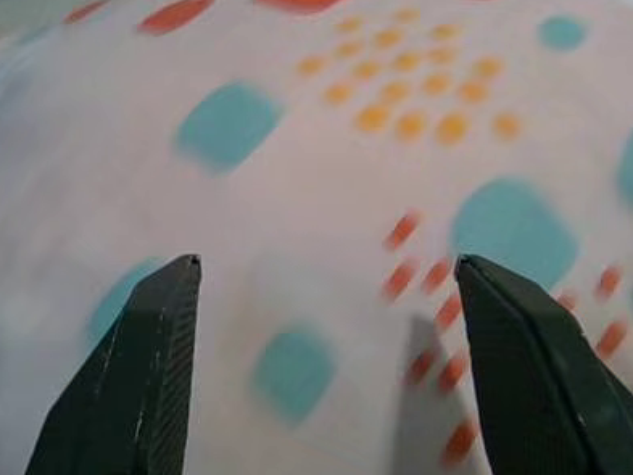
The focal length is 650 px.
Query: The surface at (247, 155) — depth?
Result: 139 millimeters
Query: What's the z-distance of the surface at (327, 247) from the camera?
Result: 131 millimeters
Query: what depth is the surface at (353, 458) at
Result: 116 millimeters
